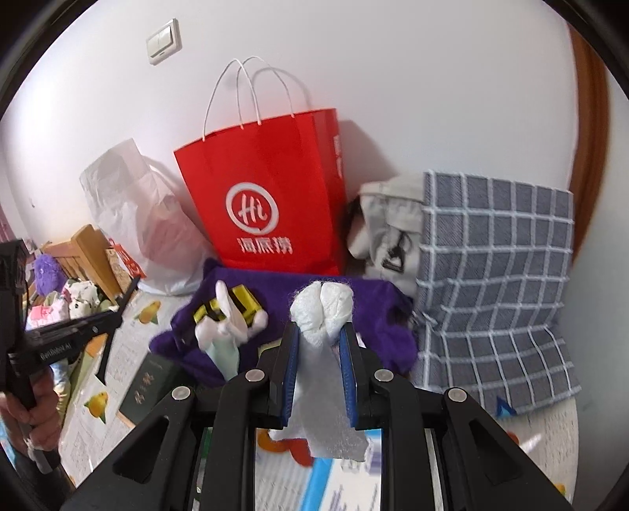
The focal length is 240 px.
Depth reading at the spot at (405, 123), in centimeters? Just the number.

31

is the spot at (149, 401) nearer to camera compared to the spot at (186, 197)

Yes.

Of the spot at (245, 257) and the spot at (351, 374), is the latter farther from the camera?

No.

